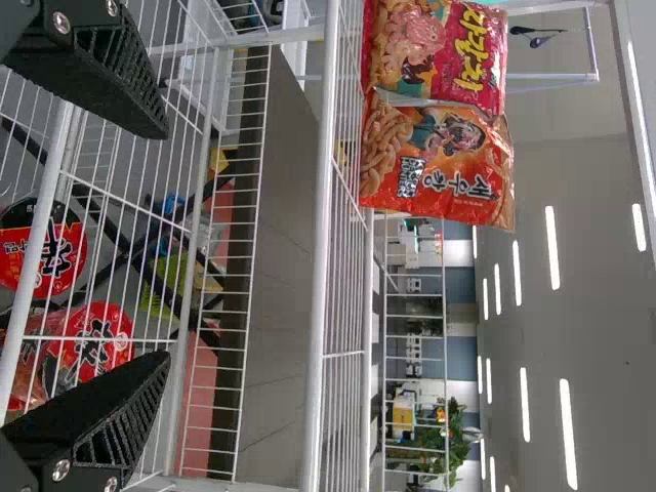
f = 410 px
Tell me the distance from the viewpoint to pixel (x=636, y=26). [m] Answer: 0.549 m
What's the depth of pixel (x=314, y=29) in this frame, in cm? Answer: 72.9 cm
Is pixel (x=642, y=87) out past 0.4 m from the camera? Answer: yep
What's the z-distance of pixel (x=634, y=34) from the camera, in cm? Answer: 54.6 cm
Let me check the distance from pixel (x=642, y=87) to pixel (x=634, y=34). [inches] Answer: 3.2 in
